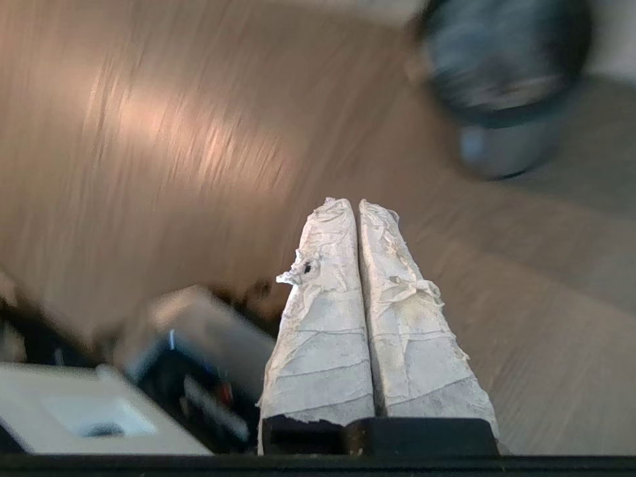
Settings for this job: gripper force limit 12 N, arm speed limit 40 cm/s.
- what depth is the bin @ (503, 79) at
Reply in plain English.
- From where the picture was taken, the bin @ (503, 79) is about 52.4 cm away.
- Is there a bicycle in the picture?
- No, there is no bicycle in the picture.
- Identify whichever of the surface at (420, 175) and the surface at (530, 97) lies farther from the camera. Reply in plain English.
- From the camera's viewpoint, the farther of the surface at (420, 175) and the surface at (530, 97) is the surface at (420, 175).
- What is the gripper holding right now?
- Nothing.
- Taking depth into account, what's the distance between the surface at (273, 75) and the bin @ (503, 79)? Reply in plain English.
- Taking depth into account, the surface at (273, 75) and the bin @ (503, 79) are 59.7 cm apart.
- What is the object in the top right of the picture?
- It looks like a round bin with a dark rim.
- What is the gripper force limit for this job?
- The gripper force limit is 12 N.
